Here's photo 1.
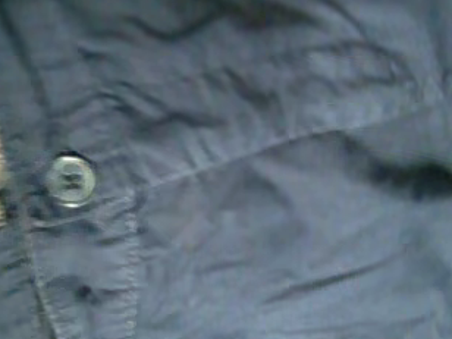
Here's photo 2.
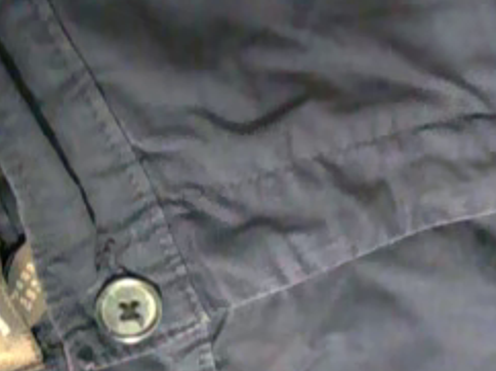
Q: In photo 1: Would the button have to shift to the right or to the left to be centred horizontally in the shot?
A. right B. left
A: A
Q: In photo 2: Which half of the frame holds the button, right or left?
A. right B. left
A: B
